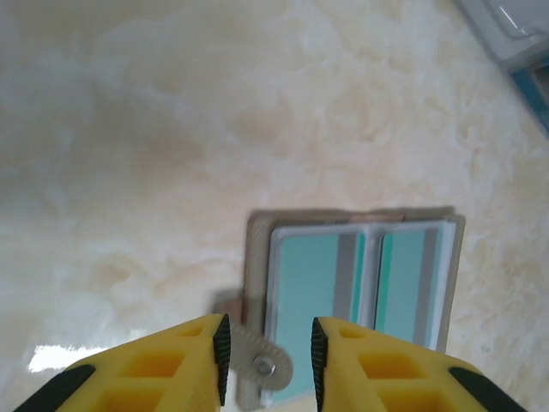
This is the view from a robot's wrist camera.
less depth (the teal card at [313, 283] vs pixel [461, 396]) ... pixel [461, 396]
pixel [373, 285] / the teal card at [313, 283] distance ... 4.4 cm
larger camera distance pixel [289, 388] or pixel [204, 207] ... pixel [289, 388]
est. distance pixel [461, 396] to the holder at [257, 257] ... 11.8 cm
